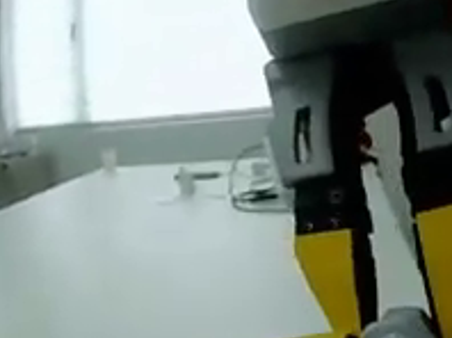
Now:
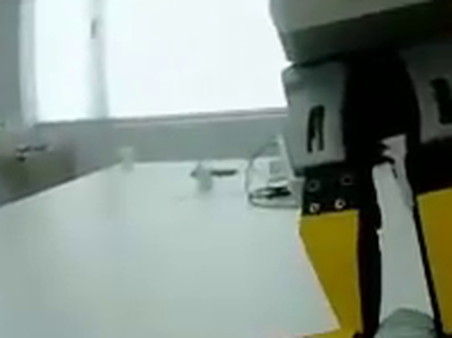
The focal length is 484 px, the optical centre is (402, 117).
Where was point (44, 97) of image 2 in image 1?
[25, 101]
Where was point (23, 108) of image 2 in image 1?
[5, 113]
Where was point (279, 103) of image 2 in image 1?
[263, 103]
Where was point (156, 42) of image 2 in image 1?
[136, 43]
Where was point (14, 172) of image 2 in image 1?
out of view
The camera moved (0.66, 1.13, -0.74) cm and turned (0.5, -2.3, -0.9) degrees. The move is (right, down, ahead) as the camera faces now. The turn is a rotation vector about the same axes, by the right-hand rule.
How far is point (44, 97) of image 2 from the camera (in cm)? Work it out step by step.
Same point in image 1: (25, 101)
Lens distortion: too large to triangulate
Depth ≈ 247.9 cm
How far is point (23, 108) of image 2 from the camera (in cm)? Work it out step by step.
Same point in image 1: (5, 113)
Lens distortion: too large to triangulate
Depth ≈ 241.2 cm
